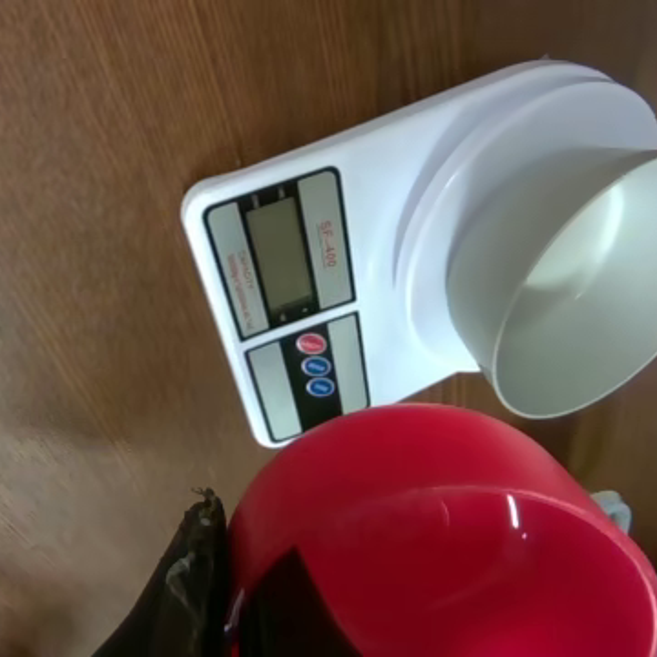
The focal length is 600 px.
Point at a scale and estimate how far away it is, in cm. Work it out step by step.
Position in the image: (455, 236)
Endpoints: (425, 101), (529, 415)
Apparent size = √((529 - 425)² + (415 - 101)²) = 331 px
True size ≈ 13.9 cm
Depth = focal length × true size / apparent size = 600 × 13.9 / 331 = 25.2 cm
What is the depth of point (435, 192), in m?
0.24
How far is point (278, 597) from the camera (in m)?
0.07
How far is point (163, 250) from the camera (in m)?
0.24
